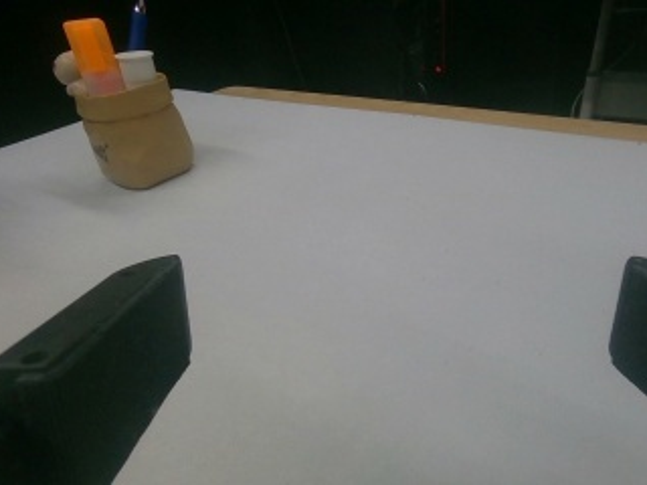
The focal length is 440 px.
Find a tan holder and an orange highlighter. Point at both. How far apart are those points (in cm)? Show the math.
Tan holder: at (134, 126), depth ≈ 33.5 cm
Orange highlighter: at (85, 31), depth ≈ 31.4 cm
Difference across the image ≈ 6.8 cm
Depth difference = 33.5 - 31.4 = 2.1 cm
Distance = √(difference across the image² + depth difference²) = √(6.8² + 2.1²) = 7.1 cm
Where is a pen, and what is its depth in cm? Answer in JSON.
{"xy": [140, 39], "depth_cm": 36.7}
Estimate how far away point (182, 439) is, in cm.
16.3
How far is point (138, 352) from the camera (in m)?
0.072
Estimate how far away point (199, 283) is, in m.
0.244
